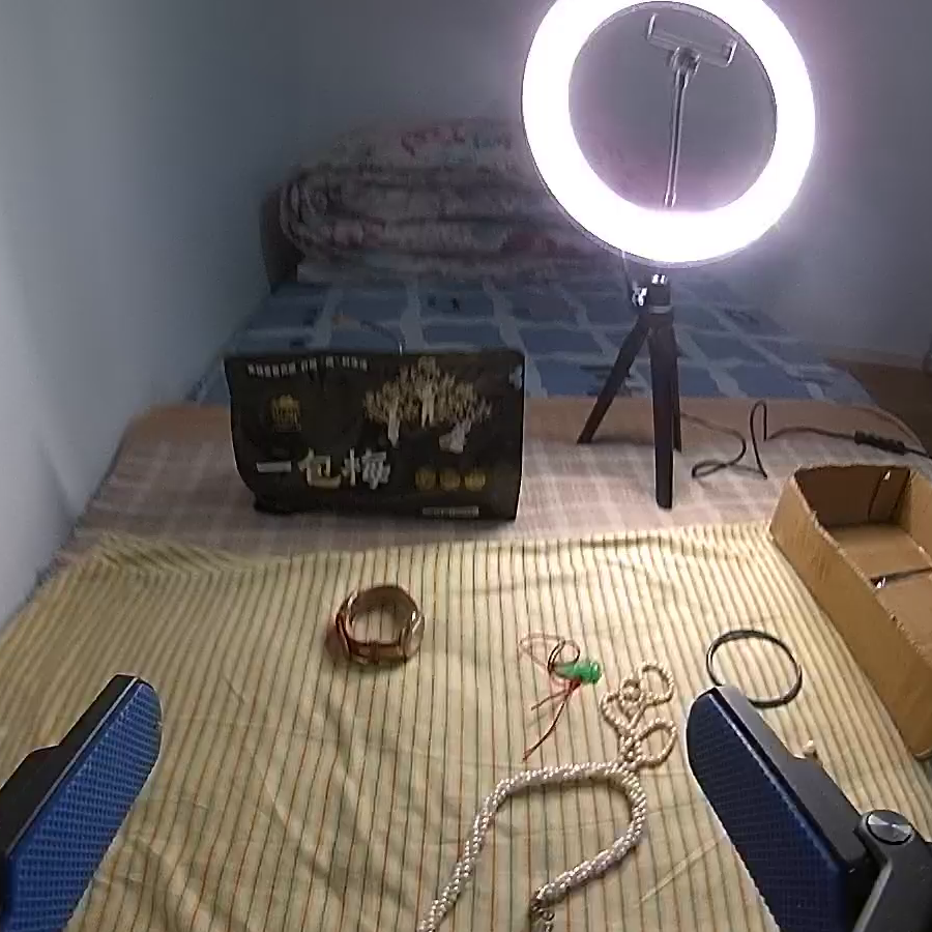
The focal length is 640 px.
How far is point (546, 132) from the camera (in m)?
0.416
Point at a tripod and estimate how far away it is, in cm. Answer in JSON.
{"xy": [664, 369], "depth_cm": 53.1}
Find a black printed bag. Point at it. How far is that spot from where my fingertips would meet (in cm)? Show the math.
Where the fingertips would meet: at (414, 670), depth ~ 13.1 cm
Black printed bag: at (378, 446), depth ~ 51.3 cm
Forward = object depth - fingertip depth = 51.3 - 13.1 = 38.2 cm
Right of the fingertips ~ -3.0 cm
Down from the fingertips ~ -8.1 cm
Distance = sqrt(forward**2 + right**2 + down**2) = sqrt(38.2**2 + (-3.0)**2 + (-8.1)**2) = 39.2 cm
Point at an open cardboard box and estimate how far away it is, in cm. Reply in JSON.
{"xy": [916, 598], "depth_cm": 41.0}
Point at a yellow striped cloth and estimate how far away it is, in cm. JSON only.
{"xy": [230, 845], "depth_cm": 29.5}
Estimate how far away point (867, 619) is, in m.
0.352
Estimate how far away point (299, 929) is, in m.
0.259
